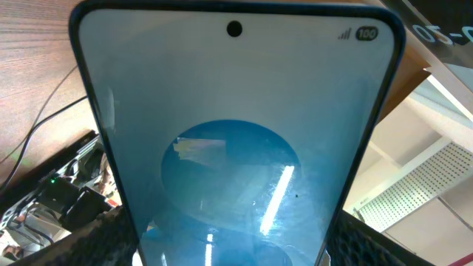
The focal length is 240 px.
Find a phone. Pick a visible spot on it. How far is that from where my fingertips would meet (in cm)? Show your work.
Where the fingertips would meet: at (234, 218), depth ≈ 9.5 cm
Phone: at (237, 87), depth ≈ 6.1 cm
Forward = object depth - fingertip depth = 6.1 - 9.5 = -3.4 cm
Right of the fingertips ≈ 0.1 cm
Down from the fingertips ≈ -4.5 cm
Straight-line distance = √(forward² + right² + down²) = √((-3.4)² + 0.1² + (-4.5)²) = 5.6 cm
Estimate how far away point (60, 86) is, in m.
0.370
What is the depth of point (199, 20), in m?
0.054
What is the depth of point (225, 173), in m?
0.076
